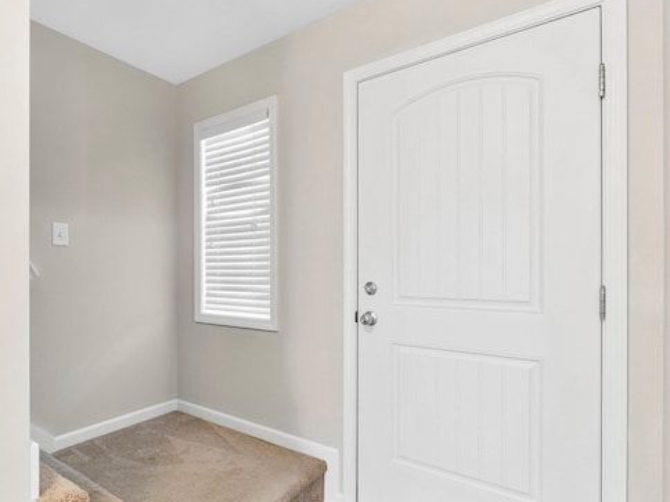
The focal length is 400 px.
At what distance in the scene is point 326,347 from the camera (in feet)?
6.26

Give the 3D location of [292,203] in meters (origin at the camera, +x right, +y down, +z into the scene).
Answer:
(-0.22, -0.24, 2.04)

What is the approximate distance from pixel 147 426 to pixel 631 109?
262 cm

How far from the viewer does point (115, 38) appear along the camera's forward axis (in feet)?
6.79

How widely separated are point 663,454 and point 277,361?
4.95 feet

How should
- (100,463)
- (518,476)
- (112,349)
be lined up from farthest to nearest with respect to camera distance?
(112,349)
(100,463)
(518,476)

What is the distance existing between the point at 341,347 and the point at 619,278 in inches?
41.9

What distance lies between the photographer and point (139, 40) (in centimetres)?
210

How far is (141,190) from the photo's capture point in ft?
7.73

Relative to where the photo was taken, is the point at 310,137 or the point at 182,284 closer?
the point at 310,137

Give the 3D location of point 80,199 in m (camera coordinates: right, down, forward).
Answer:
(-1.37, -0.27, 2.05)

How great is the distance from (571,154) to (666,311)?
55 centimetres

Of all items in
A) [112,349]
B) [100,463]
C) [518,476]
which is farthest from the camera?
[112,349]

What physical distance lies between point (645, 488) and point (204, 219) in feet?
7.44

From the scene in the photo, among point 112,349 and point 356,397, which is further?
point 112,349

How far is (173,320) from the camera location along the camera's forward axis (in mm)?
2522

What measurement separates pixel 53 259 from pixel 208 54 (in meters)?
1.39

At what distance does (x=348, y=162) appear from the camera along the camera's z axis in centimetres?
184

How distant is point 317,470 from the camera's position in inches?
70.6

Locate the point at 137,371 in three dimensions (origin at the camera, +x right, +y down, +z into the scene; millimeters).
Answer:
(-1187, 724, 2287)

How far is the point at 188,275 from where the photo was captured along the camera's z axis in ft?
8.15

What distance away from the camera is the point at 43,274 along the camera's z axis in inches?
74.3
